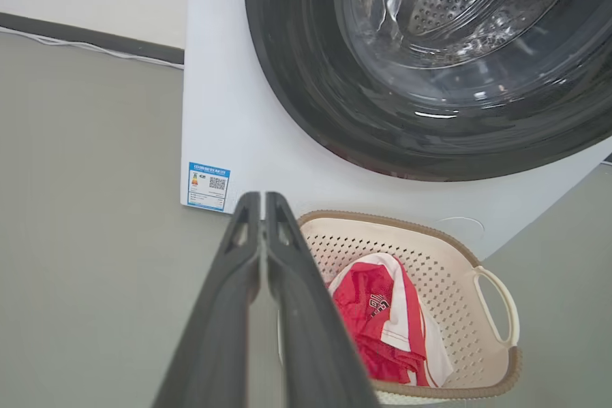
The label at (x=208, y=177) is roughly 7.1 cm across.
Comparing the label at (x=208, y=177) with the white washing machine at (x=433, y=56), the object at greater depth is the label.
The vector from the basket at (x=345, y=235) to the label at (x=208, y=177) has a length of 25.3 cm.
